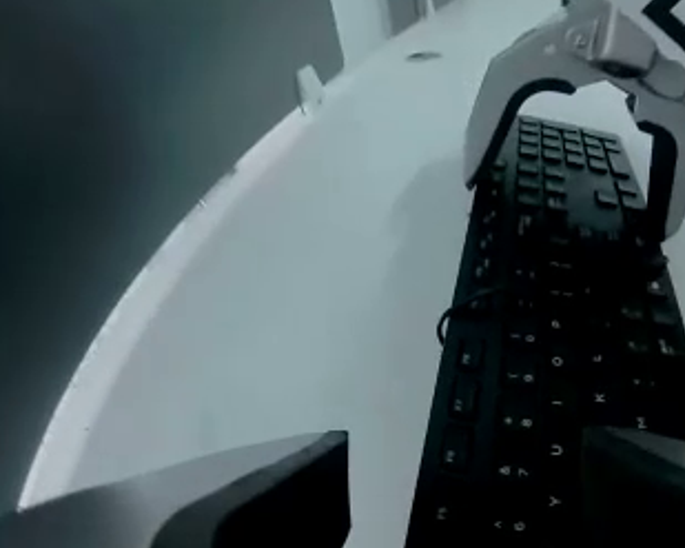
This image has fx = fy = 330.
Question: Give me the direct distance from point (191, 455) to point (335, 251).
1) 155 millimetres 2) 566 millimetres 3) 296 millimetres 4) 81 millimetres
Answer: 1

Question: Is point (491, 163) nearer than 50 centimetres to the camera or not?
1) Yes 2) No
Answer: 1

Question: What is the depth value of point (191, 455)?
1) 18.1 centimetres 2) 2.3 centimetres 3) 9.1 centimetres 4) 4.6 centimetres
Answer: 1

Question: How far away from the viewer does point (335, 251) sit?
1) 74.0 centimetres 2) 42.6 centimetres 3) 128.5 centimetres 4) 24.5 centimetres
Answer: 4

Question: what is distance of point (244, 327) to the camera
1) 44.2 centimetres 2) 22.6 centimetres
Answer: 2

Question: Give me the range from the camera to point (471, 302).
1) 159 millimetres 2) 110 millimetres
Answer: 1

